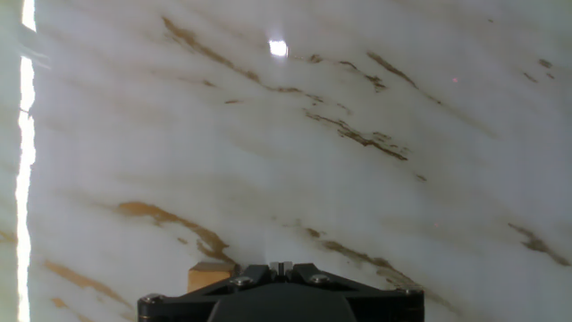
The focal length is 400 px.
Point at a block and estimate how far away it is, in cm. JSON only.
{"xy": [208, 275], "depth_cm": 28.9}
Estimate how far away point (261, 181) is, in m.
0.323
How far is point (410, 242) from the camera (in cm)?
31.7
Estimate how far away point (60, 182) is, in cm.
32.7
